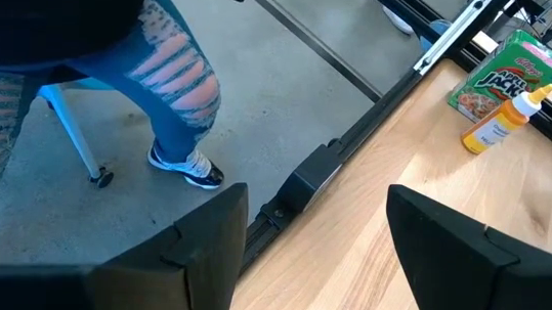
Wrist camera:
whats closer to the camera the small yellow bottle located at x=498, y=127 or the point at x=341, y=232 -> point at x=341, y=232
Tell me the distance from the viewpoint to the point at x=28, y=179. Answer in millimeters. A rough figure will do. Number only. -> 1068
Tell me the distance between the small yellow bottle located at x=498, y=127 and the point at x=28, y=179. Answer in millimeters. A rough figure will do. Number only. -> 1248
Is the distance from the camera to the point at x=550, y=24 smaller than the distance from the camera to the point at x=197, y=7? Write 1 for yes and 0 for no. -> 0
